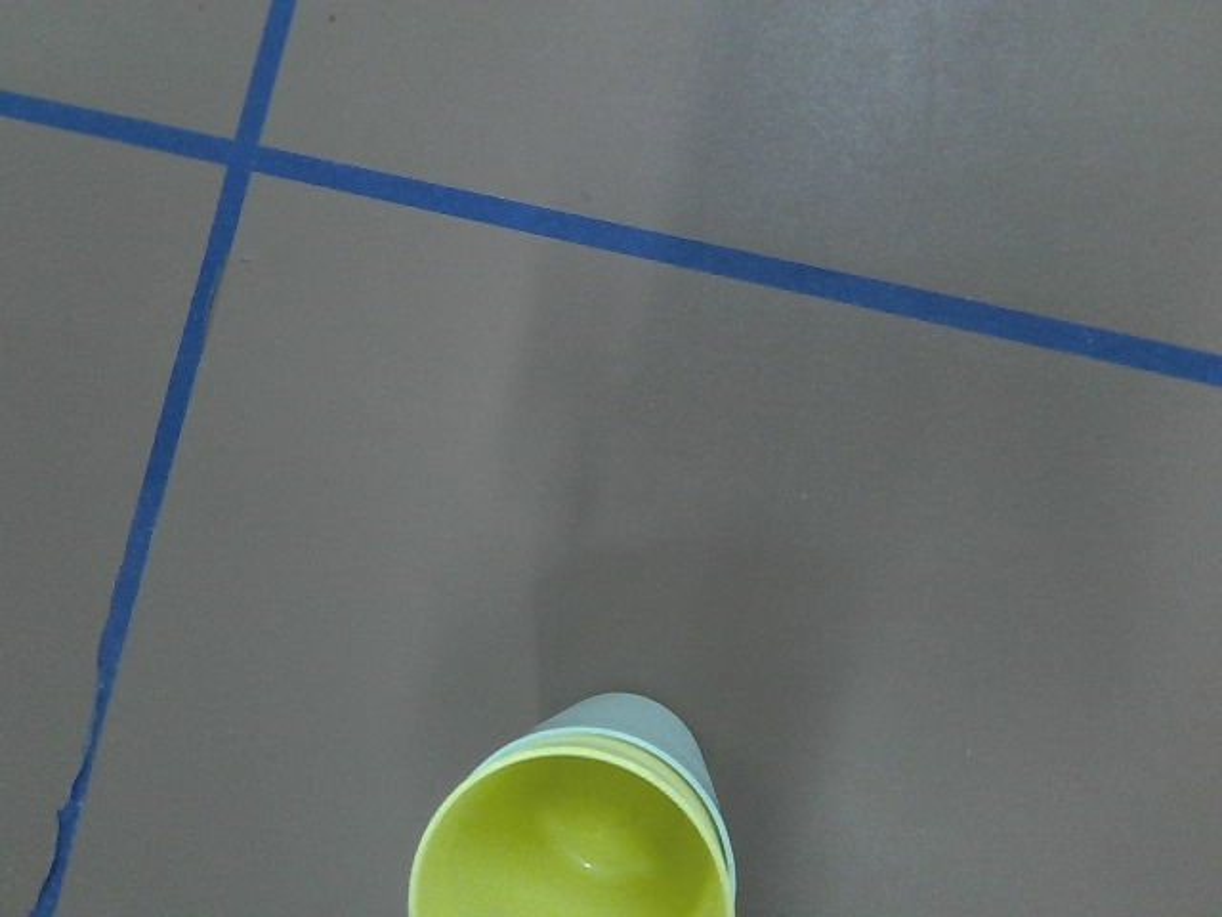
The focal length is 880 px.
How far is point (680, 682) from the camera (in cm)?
31.3
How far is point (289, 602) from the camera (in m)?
0.326
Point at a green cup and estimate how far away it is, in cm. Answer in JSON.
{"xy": [587, 820], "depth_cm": 28.5}
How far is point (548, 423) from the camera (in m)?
0.321
